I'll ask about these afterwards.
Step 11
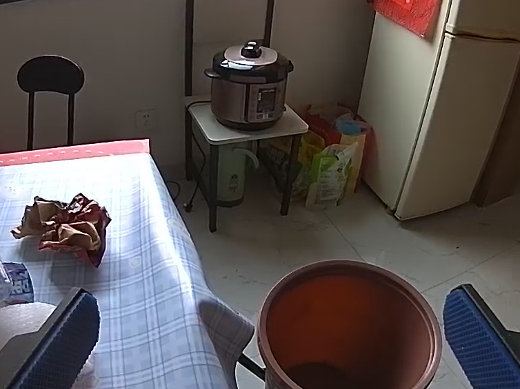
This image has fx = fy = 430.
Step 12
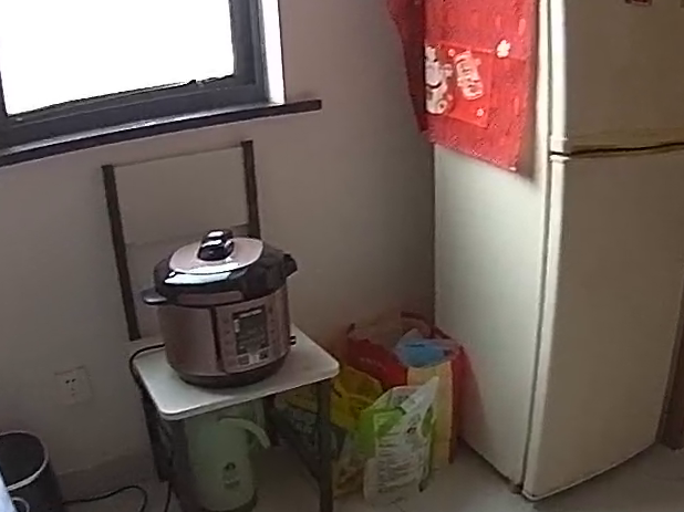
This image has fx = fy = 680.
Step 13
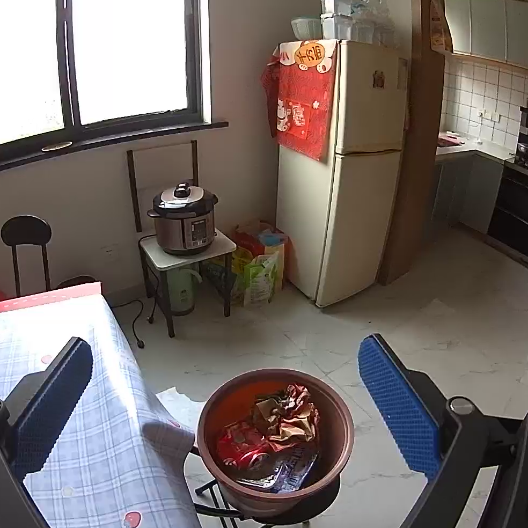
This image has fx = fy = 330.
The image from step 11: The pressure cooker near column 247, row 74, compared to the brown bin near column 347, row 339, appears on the left side in the image.
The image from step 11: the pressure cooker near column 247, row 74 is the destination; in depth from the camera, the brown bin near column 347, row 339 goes farther
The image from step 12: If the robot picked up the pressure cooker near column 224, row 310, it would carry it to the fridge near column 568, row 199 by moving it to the right in the frame.
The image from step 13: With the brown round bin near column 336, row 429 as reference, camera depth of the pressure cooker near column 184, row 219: farther.
